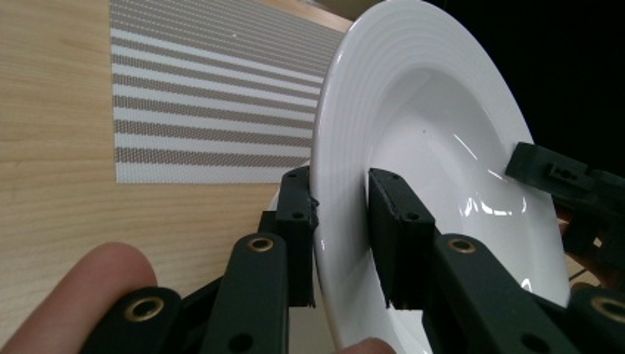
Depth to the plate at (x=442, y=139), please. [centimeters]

That's 19.0 centimeters.

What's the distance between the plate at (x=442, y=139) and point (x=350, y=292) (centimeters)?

13.4 centimeters or so.

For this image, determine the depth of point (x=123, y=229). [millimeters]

It's roughly 154 millimeters from the lens.

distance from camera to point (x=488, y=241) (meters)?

I'd say 0.195 meters.

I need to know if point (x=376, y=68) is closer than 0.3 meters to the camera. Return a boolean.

True

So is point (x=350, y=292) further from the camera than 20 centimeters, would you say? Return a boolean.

False

